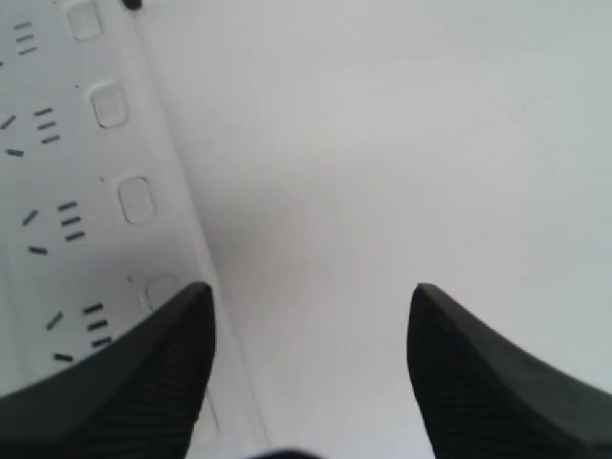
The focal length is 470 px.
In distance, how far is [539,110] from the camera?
219 millimetres

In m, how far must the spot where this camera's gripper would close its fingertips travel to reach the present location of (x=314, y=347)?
0.080

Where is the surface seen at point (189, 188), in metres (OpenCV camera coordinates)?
(-0.051, -0.010, 0.210)

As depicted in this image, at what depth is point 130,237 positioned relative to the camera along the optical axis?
181 mm

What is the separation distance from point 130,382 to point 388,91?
0.184m

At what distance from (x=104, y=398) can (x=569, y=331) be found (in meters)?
0.191

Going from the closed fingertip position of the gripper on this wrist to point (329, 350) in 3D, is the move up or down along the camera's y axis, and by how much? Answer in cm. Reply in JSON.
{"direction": "down", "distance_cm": 2.5}

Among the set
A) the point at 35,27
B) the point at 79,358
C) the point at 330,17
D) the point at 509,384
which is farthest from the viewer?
the point at 330,17

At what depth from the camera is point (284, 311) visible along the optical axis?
199 millimetres

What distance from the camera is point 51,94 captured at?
19.3cm

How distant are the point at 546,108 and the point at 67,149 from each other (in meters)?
0.209

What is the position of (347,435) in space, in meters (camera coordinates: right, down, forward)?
(0.017, 0.090, 0.189)

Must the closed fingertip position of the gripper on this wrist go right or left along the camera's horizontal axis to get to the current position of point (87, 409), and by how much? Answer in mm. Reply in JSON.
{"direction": "left", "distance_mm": 29}

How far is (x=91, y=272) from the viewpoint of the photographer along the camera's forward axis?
0.582 feet

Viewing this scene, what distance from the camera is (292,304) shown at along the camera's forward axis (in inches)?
7.88

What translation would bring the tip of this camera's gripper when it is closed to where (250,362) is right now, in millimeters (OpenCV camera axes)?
(-24, 29, 75)

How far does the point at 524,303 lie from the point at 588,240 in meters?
0.040

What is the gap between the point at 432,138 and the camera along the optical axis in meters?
0.216

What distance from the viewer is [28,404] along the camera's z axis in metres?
0.063

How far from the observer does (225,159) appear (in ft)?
0.705

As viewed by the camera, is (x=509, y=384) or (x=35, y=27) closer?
(x=509, y=384)

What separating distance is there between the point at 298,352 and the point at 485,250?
91mm

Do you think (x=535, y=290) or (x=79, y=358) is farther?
(x=535, y=290)

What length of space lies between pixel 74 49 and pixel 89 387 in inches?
6.76

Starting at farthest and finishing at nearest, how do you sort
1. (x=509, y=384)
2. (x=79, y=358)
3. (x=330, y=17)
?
1. (x=330, y=17)
2. (x=79, y=358)
3. (x=509, y=384)

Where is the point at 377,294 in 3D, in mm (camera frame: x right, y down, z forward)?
(31, 36, 201)

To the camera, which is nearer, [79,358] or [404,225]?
[79,358]
